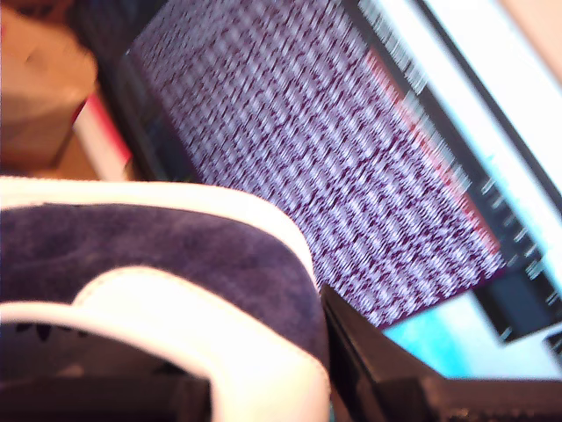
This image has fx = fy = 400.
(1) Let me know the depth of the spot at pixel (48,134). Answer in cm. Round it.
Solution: The camera is 42 cm from the spot at pixel (48,134).
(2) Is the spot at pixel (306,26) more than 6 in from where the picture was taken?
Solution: yes
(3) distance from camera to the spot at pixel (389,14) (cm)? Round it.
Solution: Roughly 28 cm.
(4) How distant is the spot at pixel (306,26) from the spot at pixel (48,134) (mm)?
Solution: Best guess: 290 mm.
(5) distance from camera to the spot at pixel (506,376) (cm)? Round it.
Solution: I'd say 27 cm.
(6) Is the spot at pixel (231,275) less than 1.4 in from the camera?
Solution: no
